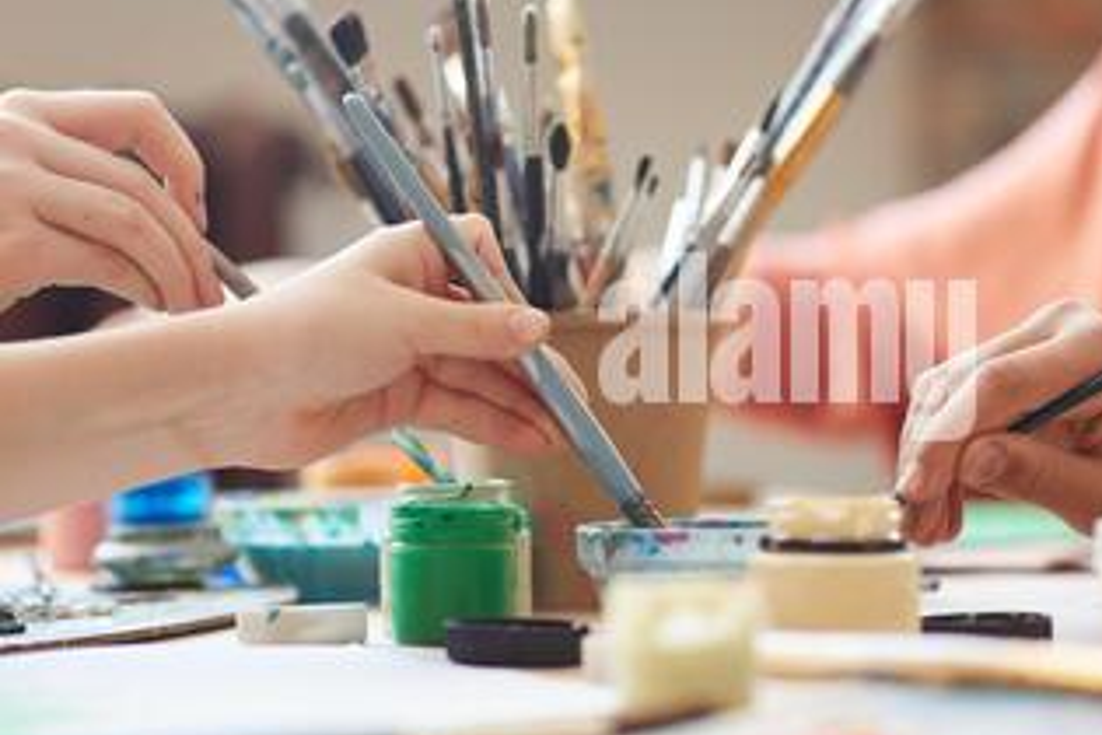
nearer item, the small paint pot located at <669, 547> vs the paintbrush located at <851, 68>:
small paint pot
depth to the cardboard cup of brushes (centimeters):
115.0
camera range to the spot at pixel <197, 404> (centimeters):
100.8
the paintbrush located at <851, 68> → the small paint pot located at <669, 547> length (centimeters):
24.0
